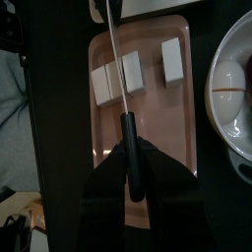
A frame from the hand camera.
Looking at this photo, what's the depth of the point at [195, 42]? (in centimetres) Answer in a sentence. The camera is separated from the point at [195, 42] by 21 cm.
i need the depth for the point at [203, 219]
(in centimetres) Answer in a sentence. In camera coordinates, the point at [203, 219] has a depth of 7 cm.
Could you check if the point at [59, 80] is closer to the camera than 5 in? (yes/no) No.
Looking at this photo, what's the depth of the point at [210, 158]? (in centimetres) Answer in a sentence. Along the camera's viewing axis, the point at [210, 158] is 21 cm out.
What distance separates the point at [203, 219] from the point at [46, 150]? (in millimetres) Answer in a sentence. The segment joining the point at [203, 219] and the point at [46, 150] has a length of 278 mm.
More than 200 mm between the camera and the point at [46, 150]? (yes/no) Yes.
